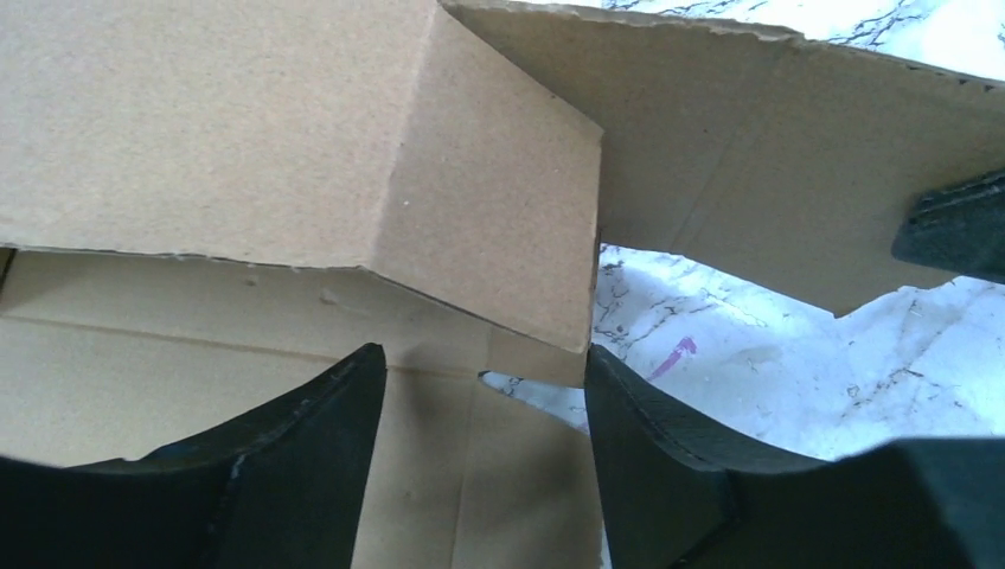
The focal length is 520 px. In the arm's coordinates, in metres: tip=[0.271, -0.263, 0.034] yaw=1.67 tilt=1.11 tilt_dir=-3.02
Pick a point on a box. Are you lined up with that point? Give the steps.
Box: at (308, 177)
Spot straight below the gripper: (482, 355)
Offset right in the picture: about -0.019 m
Offset up in the picture: about 0.017 m
Picture right, in the arm's axes = (cos(yaw), sin(yaw)) = (cos(1.67), sin(1.67)) = (-0.099, 0.995)
Picture up, in the arm's axes = (-sin(yaw), cos(yaw)) = (-0.995, -0.099)
Move = offset right * picture right + offset up * picture up = -0.019 * (-0.099, 0.995) + 0.017 * (-0.995, -0.099) = (-0.015, -0.021) m
Goal = tip + move = (0.271, -0.263) + (-0.015, -0.021) = (0.256, -0.284) m
Length of the move = sqrt((-0.015)^2 + (-0.021)^2) = 0.026 m
Lined up (within 0.02 m)? 0.026 >= 0.02, so no
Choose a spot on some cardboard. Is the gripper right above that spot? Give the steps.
Cardboard: at (783, 135)
Spot straight below the gripper: (482, 355)
Offset right in the picture: about 0.058 m
Offset up in the picture: about 0.032 m
Picture right, in the arm's axes = (cos(yaw), sin(yaw)) = (cos(1.67), sin(1.67)) = (-0.099, 0.995)
Picture up, in the arm's axes = (-sin(yaw), cos(yaw)) = (-0.995, -0.099)
Move = offset right * picture right + offset up * picture up = 0.058 * (-0.099, 0.995) + 0.032 * (-0.995, -0.099) = (-0.038, 0.055) m
Goal = tip + move = (0.271, -0.263) + (-0.038, 0.055) = (0.233, -0.208) m
Length of the move = sqrt((-0.038)^2 + 0.055^2) = 0.067 m
Lined up (within 0.02 m)? 0.067 >= 0.02, so no
